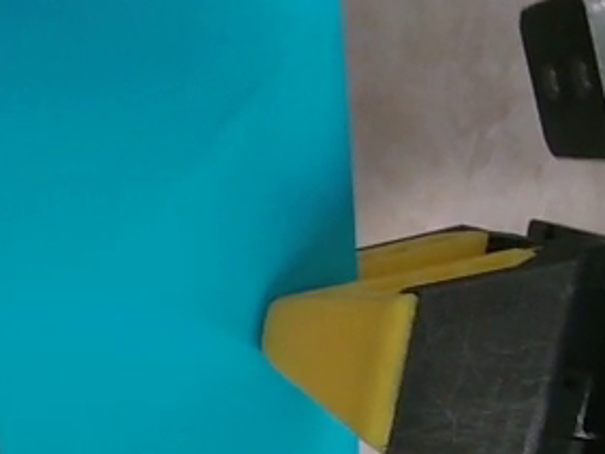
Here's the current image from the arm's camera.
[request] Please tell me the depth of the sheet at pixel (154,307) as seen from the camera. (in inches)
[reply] 7.9 inches
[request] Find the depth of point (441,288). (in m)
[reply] 0.179 meters
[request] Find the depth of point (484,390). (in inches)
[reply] 7.2 inches
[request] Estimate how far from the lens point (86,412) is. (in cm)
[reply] 20.0 centimeters
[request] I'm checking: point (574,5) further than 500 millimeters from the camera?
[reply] Nope
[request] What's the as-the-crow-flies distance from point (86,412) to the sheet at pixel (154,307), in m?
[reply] 0.031 meters
